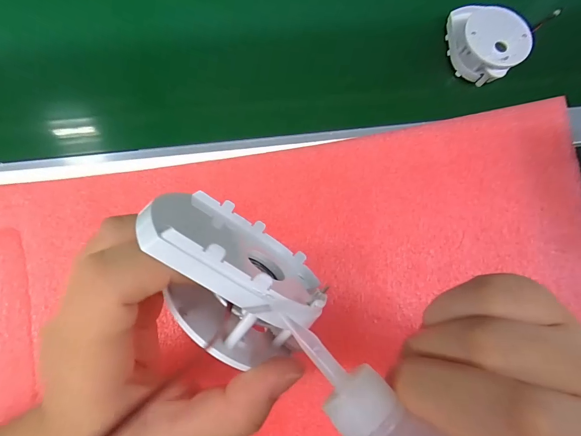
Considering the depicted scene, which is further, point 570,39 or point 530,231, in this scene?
point 570,39

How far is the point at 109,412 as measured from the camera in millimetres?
100

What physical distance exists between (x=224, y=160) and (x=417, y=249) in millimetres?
183

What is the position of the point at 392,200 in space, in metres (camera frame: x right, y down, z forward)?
(0.089, -0.015, 0.290)

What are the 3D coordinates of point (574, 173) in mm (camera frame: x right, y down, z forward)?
(256, -39, 306)

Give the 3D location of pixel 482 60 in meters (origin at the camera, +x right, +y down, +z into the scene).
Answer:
(0.176, -0.145, 0.313)

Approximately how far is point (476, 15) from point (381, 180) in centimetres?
18.2

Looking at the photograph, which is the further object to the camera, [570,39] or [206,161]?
[570,39]

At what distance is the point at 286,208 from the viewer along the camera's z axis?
278 mm

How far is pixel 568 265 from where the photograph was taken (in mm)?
292

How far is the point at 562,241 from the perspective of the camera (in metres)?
0.295

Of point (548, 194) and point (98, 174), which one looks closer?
point (98, 174)

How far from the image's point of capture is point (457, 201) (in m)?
0.294

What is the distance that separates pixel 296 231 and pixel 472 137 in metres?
0.182

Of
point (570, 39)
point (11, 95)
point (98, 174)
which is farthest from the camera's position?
point (11, 95)

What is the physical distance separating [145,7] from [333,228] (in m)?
0.767

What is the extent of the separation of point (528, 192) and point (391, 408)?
289 mm

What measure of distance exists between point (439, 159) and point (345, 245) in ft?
0.387

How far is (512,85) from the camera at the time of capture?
0.723m

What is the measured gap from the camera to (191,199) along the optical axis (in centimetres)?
15.0

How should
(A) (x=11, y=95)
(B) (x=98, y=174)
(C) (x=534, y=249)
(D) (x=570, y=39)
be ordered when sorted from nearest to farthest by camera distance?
(B) (x=98, y=174) → (C) (x=534, y=249) → (D) (x=570, y=39) → (A) (x=11, y=95)

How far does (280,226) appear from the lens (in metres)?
0.274

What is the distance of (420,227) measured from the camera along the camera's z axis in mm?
286
